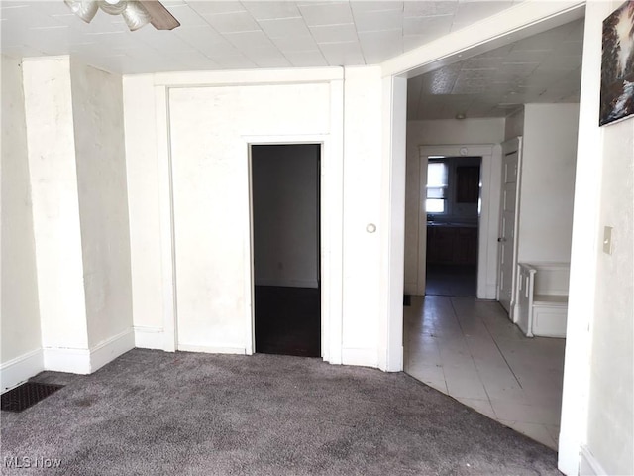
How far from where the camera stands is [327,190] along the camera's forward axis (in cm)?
329

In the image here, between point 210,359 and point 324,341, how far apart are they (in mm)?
999

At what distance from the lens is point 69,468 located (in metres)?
2.09

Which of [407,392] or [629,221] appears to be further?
[407,392]

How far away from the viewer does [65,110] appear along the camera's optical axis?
2986 mm

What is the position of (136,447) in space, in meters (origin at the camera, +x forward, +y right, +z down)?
(2.26, -1.02, 1.18)

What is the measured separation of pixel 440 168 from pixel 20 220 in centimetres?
803

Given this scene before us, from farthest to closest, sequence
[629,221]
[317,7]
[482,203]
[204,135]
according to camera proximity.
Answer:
[482,203] → [204,135] → [317,7] → [629,221]

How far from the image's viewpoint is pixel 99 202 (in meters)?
3.28

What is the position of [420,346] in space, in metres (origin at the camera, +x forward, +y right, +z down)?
(3.81, 0.98, 1.03)

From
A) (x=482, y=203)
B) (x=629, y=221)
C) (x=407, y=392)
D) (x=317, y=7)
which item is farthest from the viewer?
(x=482, y=203)

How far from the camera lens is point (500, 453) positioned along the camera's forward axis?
2.21 m

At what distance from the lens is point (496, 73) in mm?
3348

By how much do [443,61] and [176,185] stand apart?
235 centimetres

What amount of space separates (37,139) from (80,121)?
0.34 meters

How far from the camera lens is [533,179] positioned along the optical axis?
4.54 meters

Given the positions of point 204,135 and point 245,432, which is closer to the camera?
point 245,432

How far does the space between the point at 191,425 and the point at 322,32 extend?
100 inches

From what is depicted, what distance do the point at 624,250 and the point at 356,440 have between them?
1.67 m

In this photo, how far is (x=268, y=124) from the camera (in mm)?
3355

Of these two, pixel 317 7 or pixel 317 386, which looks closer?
pixel 317 7

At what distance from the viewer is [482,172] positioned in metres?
5.45

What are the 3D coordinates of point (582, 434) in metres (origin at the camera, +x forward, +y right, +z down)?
(1.97, 1.30, 0.96)
